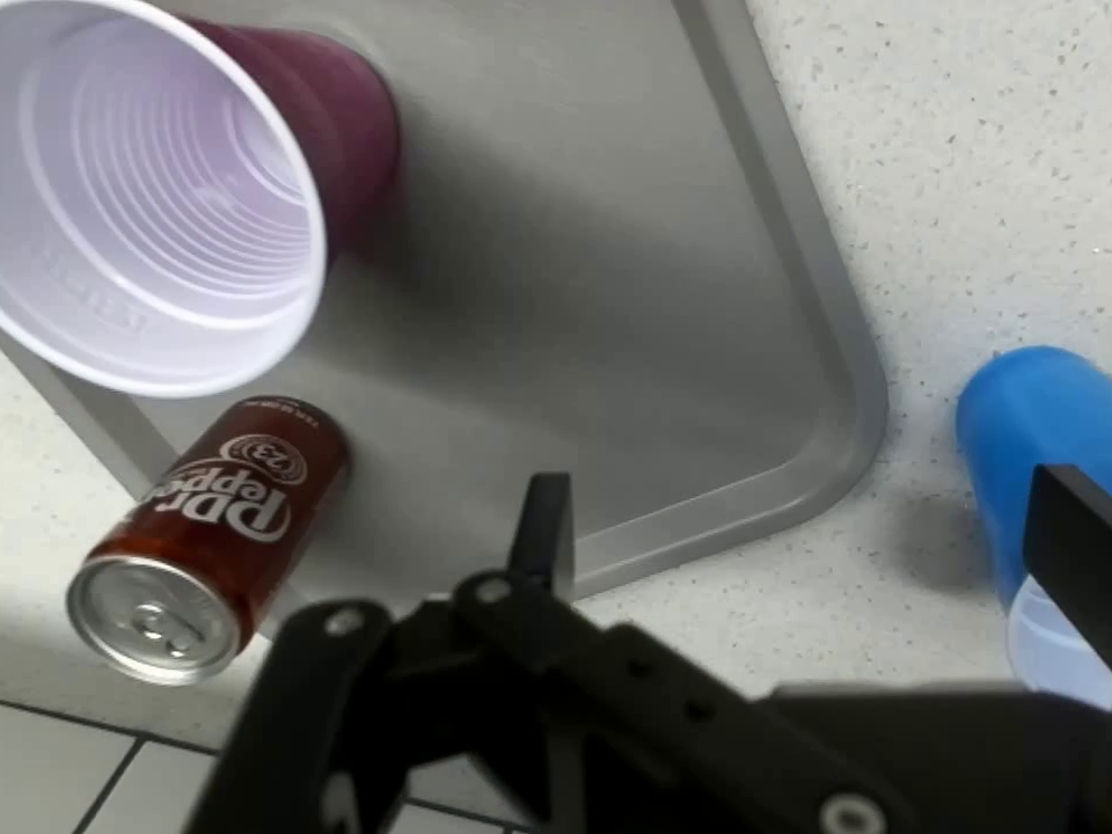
1. Would shoving the soda can at [212, 521] leftward bring it closer to the middle of the picture?
no
2. Scanning this photo from top to bottom, which of the soda can at [212, 521] or the purple cup at [147, 197] do you reach last?
the soda can
3. Suppose the image is rotated so its right edge becomes the top edge. Would the purple cup at [147, 197] be above or below the blue cup at [1061, 418]?
below
4. Panning which way, left or right, would be sensible if you want the blue cup at [1061, 418] centred in the shot?
right
